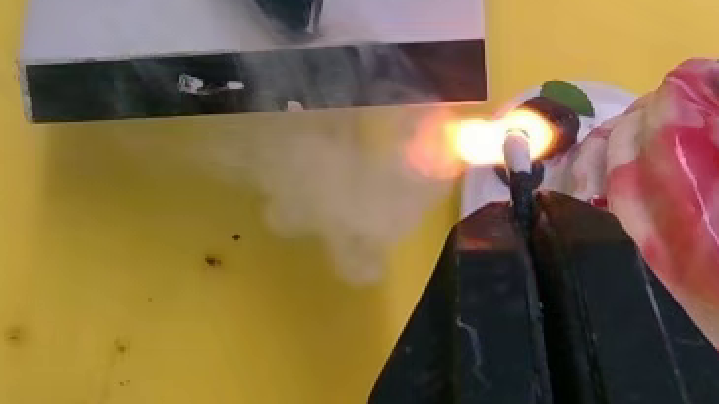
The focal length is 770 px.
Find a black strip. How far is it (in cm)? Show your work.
Position in the image: (418, 73)
Opposite edges: (27, 93), (485, 70)
Span in pixels = sqrt((485 - 27)^2 + (93 - 70)^2) = 459 px
Physical span: about 8.1 cm
Distance = focal length * physical span / span in pixels = 770 * 8.1 / 459 = 13.6 cm
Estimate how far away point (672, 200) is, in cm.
18.1
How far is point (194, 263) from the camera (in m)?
0.175
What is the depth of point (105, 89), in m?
0.133
